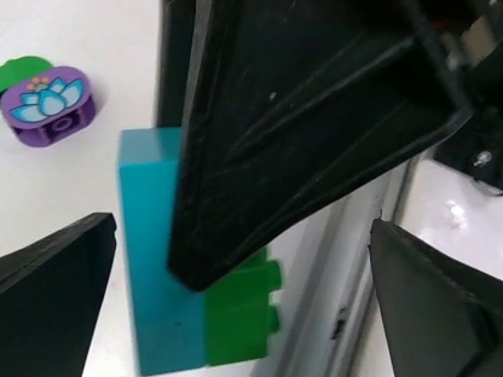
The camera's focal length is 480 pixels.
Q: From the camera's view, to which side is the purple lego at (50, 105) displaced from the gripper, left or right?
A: left
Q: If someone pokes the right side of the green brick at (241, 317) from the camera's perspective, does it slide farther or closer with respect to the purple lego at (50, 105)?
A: closer
